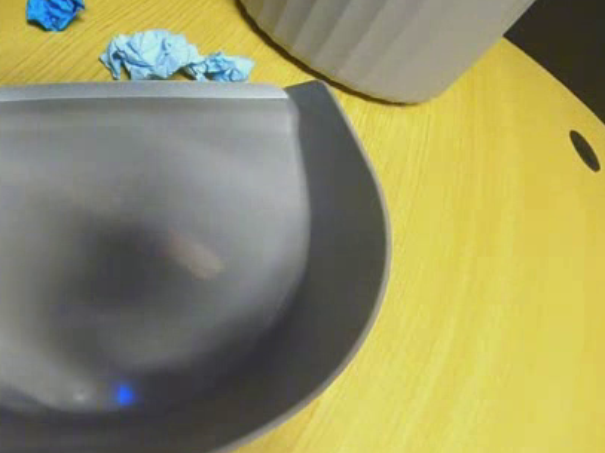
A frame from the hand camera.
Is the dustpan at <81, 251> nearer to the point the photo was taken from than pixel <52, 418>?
no
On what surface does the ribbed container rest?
The ribbed container rests on a wood-grained tabletop.
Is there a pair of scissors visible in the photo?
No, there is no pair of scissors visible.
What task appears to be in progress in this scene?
Clearing up crumpled scraps
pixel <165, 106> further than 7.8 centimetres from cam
yes
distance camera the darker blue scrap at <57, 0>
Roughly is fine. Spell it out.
twenty-three centimetres
